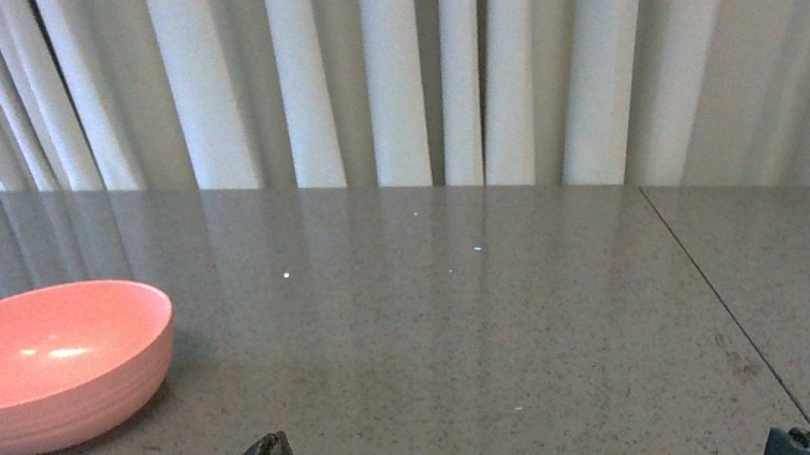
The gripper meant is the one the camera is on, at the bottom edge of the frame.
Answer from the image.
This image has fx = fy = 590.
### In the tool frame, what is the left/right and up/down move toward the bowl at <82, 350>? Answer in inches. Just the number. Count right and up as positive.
(-10.3, -5.7)

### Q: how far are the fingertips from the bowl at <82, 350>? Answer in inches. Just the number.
15.3

